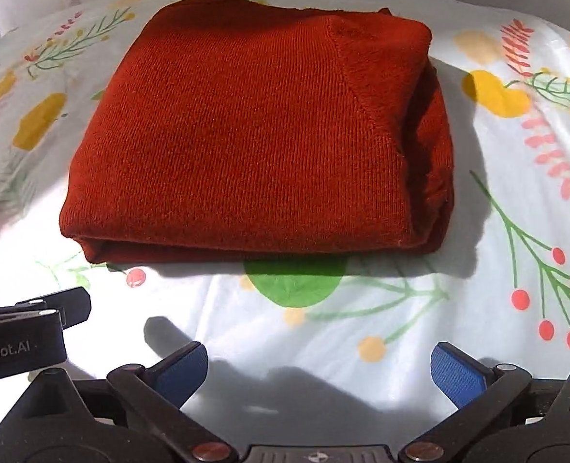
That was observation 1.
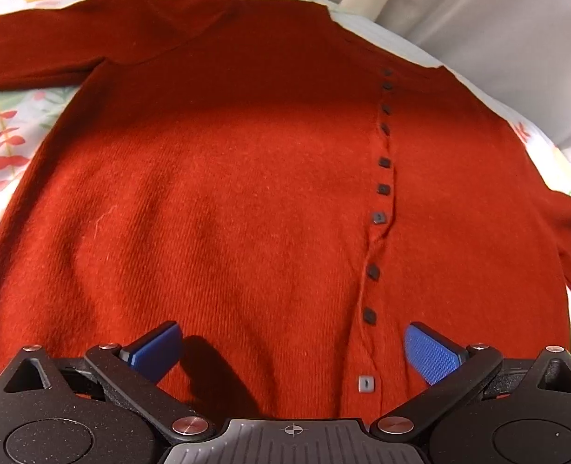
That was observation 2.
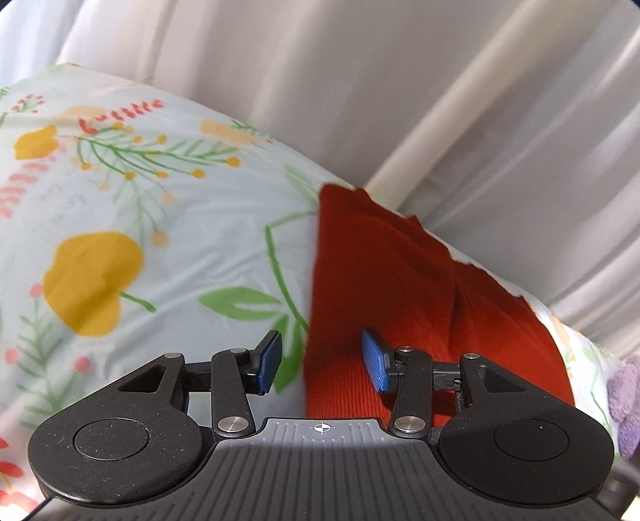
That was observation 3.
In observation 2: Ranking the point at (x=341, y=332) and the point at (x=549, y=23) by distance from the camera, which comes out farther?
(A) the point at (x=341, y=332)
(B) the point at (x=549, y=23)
B

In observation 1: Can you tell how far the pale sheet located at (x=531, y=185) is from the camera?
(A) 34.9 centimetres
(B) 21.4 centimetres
B

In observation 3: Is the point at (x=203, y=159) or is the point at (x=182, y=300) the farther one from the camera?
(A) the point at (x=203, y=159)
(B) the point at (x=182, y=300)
A

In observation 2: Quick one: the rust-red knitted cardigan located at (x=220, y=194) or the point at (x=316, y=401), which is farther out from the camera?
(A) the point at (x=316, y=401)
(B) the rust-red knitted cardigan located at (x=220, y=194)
B

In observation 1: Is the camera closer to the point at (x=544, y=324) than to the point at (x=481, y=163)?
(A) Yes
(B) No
A

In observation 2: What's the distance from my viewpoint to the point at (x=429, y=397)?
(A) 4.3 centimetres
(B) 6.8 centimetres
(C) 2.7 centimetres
B

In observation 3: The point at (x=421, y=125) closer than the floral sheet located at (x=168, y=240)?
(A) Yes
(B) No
B

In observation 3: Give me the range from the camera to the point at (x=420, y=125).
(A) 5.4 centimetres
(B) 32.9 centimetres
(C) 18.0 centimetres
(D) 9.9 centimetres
B

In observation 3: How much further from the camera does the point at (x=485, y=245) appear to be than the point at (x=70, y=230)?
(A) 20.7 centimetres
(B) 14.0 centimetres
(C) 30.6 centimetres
C

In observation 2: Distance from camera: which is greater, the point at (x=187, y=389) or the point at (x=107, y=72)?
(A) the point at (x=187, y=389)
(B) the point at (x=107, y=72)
B

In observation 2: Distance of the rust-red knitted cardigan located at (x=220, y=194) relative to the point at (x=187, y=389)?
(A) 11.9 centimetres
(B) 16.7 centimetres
A

